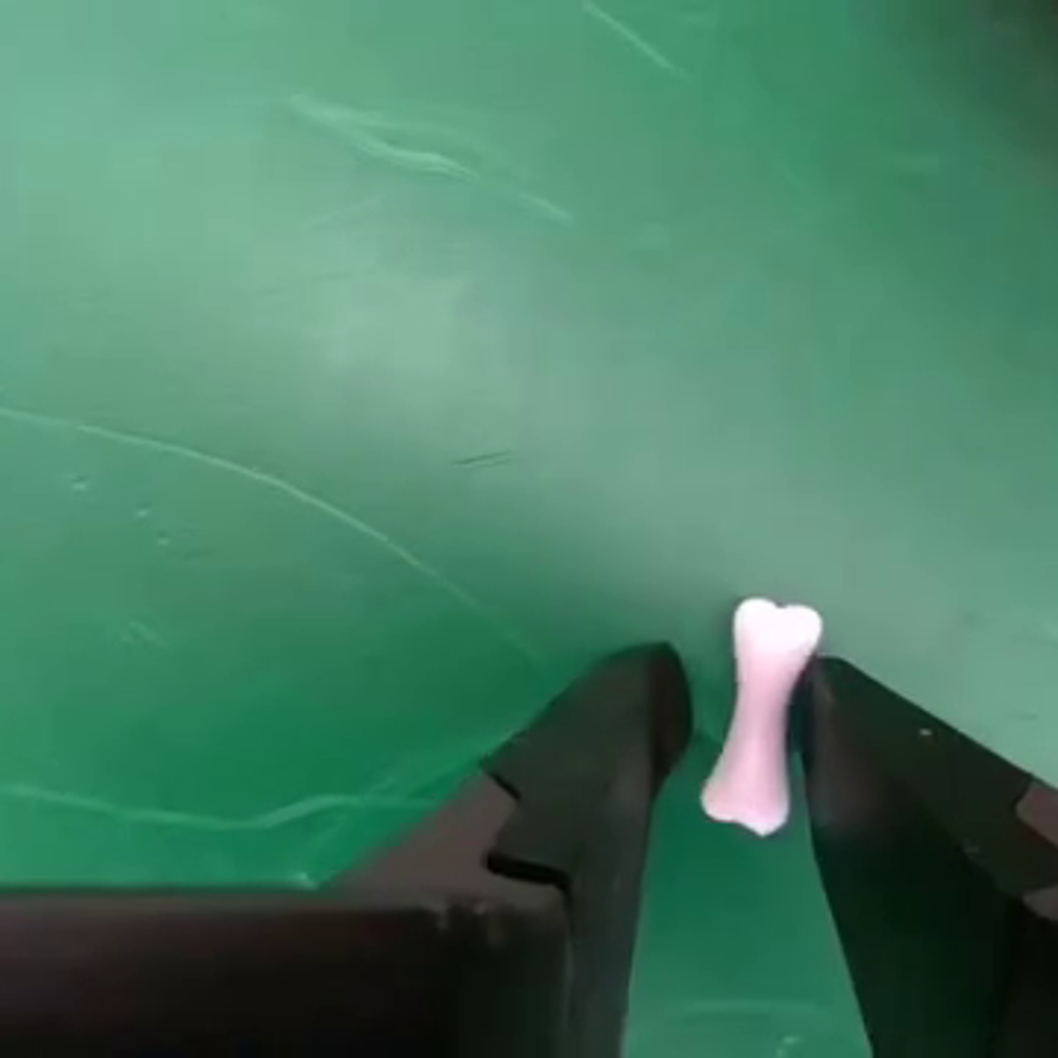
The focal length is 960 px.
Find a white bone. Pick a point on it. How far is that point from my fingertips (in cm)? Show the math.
Where the fingertips would meet: pixel (734, 691), depth ~ 10.9 cm
White bone: pixel (756, 715), depth ~ 9.4 cm
Ahead = object depth - fingertip depth = 9.4 - 10.9 = -1.5 cm
Right of the fingertips ~ 0.1 cm
Down from the fingertips ~ 0.0 cm
Total distance = sqrt(ahead**2 + right**2 + down**2) = sqrt((-1.5)**2 + 0.1**2 + 0.0**2) = 1.5 cm
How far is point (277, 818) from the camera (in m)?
0.09
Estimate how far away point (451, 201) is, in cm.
9.0
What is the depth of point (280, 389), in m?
0.09
